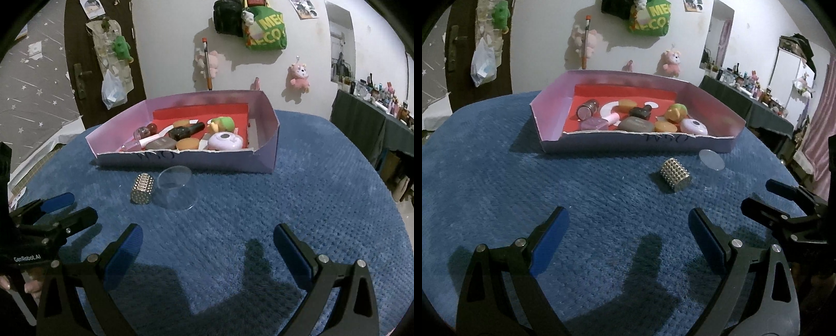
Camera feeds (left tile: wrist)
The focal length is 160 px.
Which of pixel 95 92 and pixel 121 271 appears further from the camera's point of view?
pixel 95 92

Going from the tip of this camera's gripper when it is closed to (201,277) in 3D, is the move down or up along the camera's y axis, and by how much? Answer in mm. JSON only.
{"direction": "down", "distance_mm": 42}

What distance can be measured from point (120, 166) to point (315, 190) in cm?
30.0

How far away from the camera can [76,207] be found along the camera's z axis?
0.18 meters

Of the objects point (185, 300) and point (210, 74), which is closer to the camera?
point (185, 300)

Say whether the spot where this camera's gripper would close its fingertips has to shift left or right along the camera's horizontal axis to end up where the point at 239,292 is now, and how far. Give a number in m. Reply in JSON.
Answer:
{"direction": "right", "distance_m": 0.023}

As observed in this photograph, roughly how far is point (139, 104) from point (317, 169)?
420 millimetres

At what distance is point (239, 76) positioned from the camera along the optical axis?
1095 mm

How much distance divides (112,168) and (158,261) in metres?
0.20

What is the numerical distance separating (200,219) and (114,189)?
0.14 m

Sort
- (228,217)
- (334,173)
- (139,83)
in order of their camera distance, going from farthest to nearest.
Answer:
(139,83) → (334,173) → (228,217)

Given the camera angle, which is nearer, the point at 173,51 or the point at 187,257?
the point at 187,257

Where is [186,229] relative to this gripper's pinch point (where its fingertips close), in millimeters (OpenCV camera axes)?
(-21, 12, 19)

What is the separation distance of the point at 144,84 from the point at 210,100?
1.36 metres

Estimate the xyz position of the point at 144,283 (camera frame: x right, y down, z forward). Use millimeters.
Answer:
(-54, 89, 106)

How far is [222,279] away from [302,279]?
2.59 inches

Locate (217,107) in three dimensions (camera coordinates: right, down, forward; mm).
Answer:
(24, -170, 352)

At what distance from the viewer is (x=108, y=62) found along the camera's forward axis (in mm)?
740

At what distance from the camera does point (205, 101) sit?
352 mm

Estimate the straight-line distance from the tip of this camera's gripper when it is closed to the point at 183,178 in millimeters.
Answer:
53

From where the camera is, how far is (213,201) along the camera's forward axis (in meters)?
0.17

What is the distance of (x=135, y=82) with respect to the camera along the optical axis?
1154 mm

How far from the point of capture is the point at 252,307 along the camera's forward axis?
8.5 cm

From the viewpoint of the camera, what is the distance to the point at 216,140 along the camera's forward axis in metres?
0.23

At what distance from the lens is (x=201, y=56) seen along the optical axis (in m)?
0.99

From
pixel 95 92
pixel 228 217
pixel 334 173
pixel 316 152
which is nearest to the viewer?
pixel 228 217

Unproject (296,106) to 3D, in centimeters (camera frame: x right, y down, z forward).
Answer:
(78.5, -64.7, 113.0)
